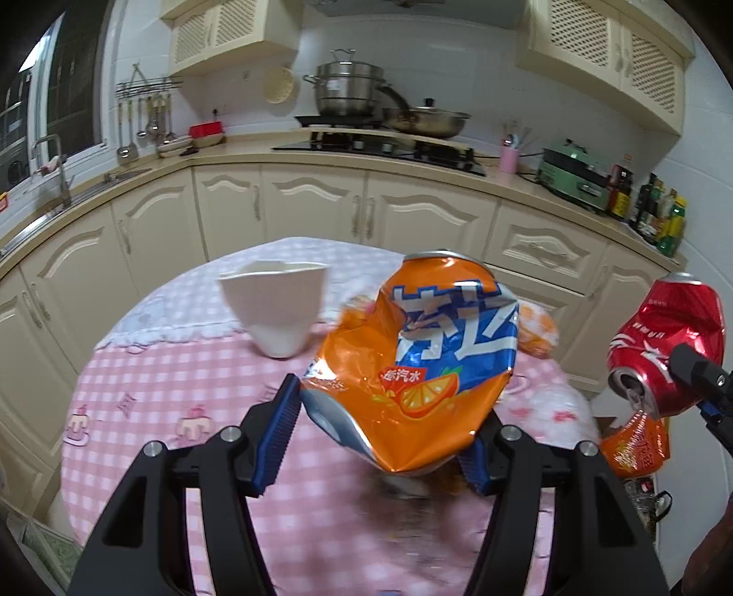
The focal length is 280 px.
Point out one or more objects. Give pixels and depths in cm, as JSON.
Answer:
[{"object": "desk", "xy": [151, 390], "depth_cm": 20.9}, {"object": "dented white paper cup", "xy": [274, 311], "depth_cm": 24.4}, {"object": "crushed orange soda can", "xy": [421, 362], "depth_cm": 11.1}]

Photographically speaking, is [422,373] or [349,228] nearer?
[422,373]

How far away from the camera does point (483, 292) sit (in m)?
0.103

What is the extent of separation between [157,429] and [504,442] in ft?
0.858

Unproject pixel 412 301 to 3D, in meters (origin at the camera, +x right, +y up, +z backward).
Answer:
(0.019, 0.002, -0.119)

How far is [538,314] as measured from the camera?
11.09 inches

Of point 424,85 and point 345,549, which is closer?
point 345,549

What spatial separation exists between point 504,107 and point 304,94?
1.000 metres

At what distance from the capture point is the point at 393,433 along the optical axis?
91 millimetres

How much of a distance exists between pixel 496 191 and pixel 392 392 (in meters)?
0.779

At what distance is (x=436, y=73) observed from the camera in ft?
3.041

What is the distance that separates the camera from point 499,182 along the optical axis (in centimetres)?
72.0

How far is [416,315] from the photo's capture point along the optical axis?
0.120 meters

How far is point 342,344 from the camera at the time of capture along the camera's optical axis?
0.124 meters

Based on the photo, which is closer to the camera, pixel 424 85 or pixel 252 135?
pixel 424 85

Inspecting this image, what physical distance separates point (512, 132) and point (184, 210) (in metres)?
1.506

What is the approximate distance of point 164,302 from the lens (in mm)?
310

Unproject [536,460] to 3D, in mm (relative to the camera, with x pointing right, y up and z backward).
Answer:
(48, -44, -61)
